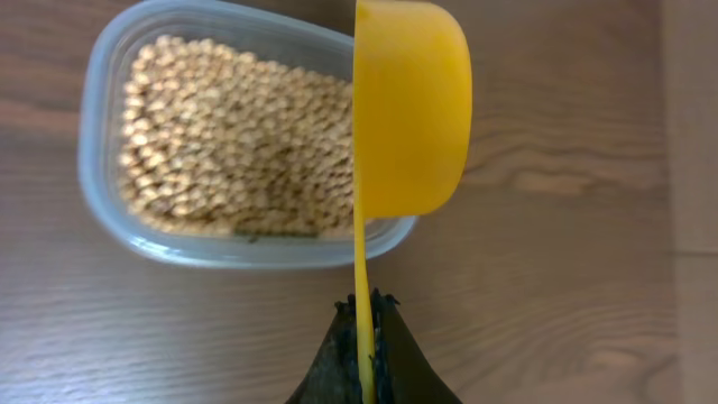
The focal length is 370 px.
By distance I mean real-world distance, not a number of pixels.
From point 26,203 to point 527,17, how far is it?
42.7 centimetres

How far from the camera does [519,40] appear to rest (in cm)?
35.4

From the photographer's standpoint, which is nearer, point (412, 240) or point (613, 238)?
point (412, 240)

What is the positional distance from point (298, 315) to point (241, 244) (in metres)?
0.100

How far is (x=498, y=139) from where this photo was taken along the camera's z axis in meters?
0.333

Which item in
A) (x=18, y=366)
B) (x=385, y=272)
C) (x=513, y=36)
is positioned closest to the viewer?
(x=18, y=366)

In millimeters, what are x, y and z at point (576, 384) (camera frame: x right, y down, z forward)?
(219, 183, 358)

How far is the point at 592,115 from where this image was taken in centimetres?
39.6

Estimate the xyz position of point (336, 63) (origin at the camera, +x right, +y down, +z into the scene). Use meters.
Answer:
(-0.011, -0.075, 0.199)

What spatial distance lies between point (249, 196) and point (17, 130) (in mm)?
127

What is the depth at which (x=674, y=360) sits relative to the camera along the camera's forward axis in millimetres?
434

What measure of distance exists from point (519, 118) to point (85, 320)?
368 mm

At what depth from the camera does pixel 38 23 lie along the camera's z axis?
19.4 centimetres

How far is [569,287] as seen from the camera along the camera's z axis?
0.362 meters

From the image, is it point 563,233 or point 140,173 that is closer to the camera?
point 140,173

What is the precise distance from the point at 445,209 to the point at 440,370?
0.130 meters

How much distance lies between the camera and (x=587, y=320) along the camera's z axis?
370mm

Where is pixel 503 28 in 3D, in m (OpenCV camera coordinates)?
(0.141, -0.164, 0.345)

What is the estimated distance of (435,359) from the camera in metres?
0.289

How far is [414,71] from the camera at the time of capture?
3.78 inches

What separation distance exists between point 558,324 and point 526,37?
0.931 ft

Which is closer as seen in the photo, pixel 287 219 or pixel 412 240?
pixel 287 219

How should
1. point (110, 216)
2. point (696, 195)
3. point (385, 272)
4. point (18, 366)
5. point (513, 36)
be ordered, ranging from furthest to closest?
point (696, 195), point (513, 36), point (385, 272), point (18, 366), point (110, 216)
